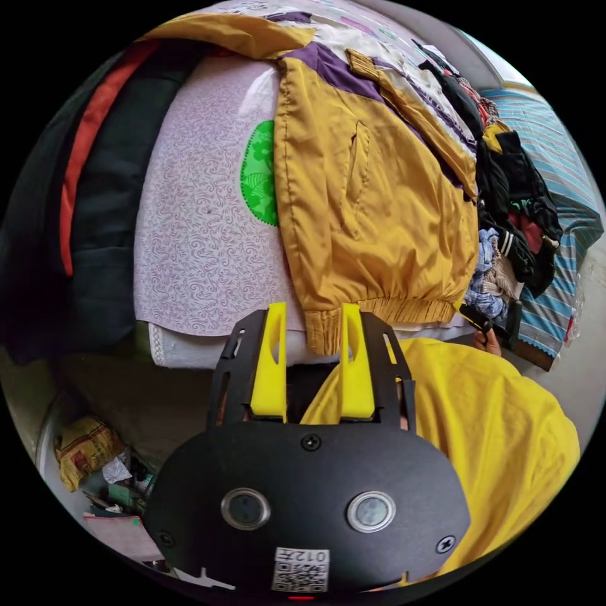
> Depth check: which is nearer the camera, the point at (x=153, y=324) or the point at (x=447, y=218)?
The point at (x=153, y=324) sits closer.
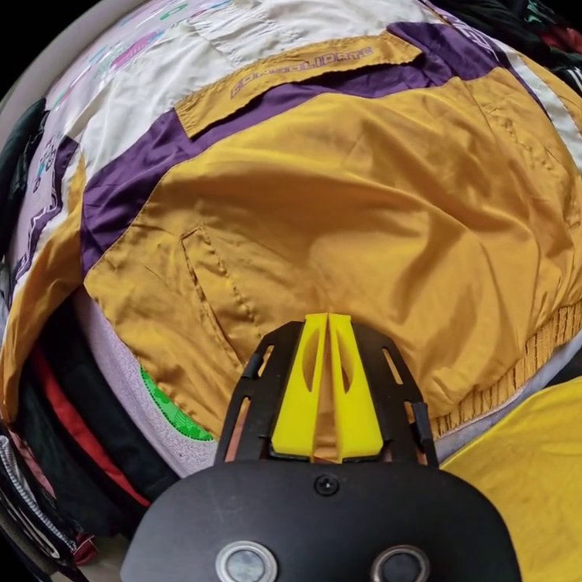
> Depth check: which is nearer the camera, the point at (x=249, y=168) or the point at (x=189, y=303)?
The point at (x=249, y=168) sits closer.
